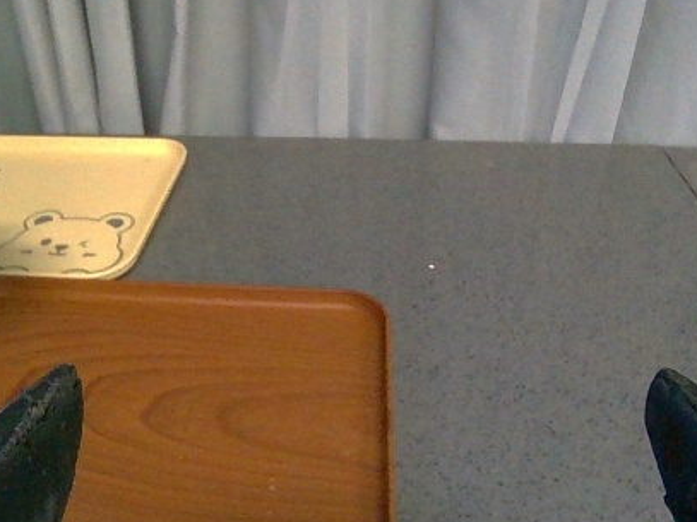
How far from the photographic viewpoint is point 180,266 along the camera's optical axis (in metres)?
0.525

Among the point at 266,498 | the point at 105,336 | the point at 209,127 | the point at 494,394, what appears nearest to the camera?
the point at 266,498

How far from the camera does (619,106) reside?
672 mm

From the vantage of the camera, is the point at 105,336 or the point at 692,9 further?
the point at 692,9

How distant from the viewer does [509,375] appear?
439 mm

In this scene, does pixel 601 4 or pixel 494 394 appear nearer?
pixel 494 394

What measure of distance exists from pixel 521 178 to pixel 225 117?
0.311 metres

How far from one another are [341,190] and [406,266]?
0.416 feet

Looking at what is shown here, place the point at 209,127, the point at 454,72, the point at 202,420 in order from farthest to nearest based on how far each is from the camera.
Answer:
the point at 209,127
the point at 454,72
the point at 202,420

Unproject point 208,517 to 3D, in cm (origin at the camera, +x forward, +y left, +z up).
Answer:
(34.8, 7.2, -13.1)

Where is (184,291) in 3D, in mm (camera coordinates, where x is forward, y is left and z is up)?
(490, 119, -22)

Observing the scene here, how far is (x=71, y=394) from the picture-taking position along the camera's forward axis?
0.093 metres

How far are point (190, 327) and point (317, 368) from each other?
9.6 centimetres

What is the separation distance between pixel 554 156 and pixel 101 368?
47.8 centimetres

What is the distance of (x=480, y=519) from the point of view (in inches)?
13.99

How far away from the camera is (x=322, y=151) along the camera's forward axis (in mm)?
690

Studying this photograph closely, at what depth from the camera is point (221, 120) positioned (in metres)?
0.719

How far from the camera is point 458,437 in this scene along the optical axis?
39.7 cm

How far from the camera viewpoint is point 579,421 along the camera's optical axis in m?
0.411

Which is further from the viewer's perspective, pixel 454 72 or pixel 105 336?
pixel 454 72

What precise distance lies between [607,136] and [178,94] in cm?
43.8

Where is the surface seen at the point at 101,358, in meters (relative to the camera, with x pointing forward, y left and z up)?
(0.439, 0.161, -0.064)

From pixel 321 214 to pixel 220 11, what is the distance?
23.3cm
